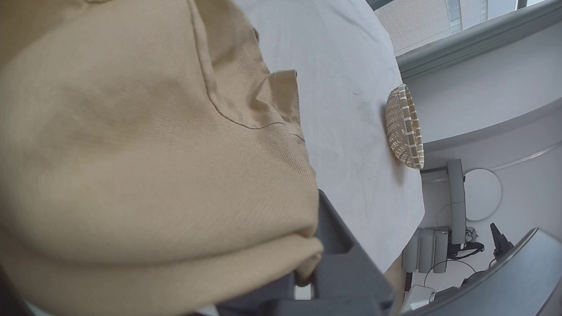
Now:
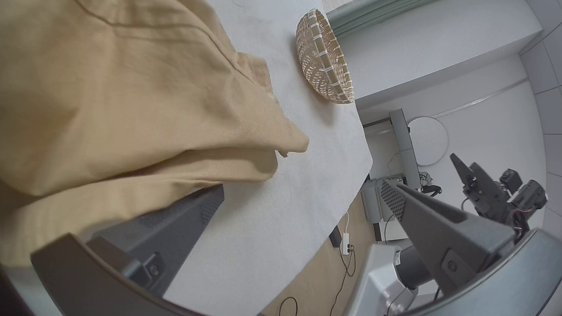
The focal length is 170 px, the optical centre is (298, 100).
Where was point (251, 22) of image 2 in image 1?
[362, 107]
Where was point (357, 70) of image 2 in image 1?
[420, 115]
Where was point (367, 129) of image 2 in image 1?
[424, 177]
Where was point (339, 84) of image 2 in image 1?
[416, 156]
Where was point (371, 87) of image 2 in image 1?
[432, 134]
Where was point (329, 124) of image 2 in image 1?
[400, 184]
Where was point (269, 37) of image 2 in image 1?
[371, 116]
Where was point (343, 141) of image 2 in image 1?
[407, 196]
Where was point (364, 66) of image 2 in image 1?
[428, 112]
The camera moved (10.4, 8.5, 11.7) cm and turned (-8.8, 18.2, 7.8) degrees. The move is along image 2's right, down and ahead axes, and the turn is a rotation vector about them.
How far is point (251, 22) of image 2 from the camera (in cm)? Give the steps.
Match in image 1: (362, 107)
Lens distortion: too large to triangulate
Estimated depth ≈ 28.5 cm
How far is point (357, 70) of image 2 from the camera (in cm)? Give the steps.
Match in image 1: (420, 115)
Lens distortion: too large to triangulate
Estimated depth ≈ 180.2 cm
